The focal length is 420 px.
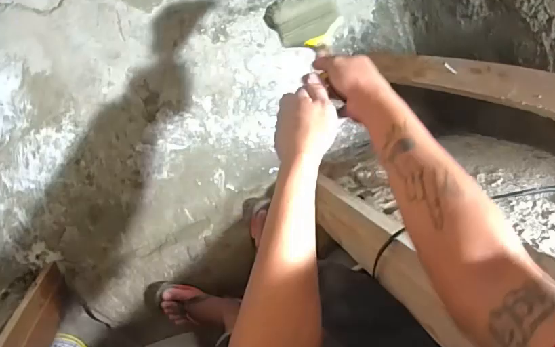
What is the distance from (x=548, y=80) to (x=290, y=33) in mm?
390

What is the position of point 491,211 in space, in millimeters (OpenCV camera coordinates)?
(179, 26, 316)

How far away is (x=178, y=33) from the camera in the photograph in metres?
0.944

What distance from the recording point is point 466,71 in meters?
0.684

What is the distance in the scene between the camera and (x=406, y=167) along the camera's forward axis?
0.385 metres

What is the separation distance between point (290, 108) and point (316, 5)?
0.640ft

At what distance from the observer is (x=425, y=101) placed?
3.165 feet

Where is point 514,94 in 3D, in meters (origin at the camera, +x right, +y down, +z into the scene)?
(0.370, -0.139, 0.576)

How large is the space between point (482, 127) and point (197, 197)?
70.1cm

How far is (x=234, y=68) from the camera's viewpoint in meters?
0.996

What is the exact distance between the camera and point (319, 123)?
0.453m

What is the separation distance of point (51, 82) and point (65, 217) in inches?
13.39

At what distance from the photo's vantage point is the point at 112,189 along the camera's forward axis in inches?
38.37

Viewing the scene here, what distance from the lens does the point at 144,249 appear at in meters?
0.999

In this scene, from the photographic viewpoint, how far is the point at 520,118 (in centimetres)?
75.3

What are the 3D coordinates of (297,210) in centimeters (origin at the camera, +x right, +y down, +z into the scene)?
(2.0, 3.6, 40.7)

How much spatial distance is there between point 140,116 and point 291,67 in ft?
1.265
